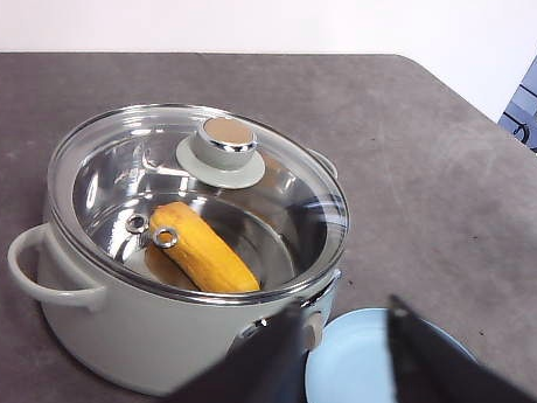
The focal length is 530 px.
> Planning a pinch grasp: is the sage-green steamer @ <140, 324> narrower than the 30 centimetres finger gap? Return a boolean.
True
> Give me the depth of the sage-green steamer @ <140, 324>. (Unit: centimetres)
About 36.2 centimetres
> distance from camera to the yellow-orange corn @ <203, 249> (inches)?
About 17.7 inches
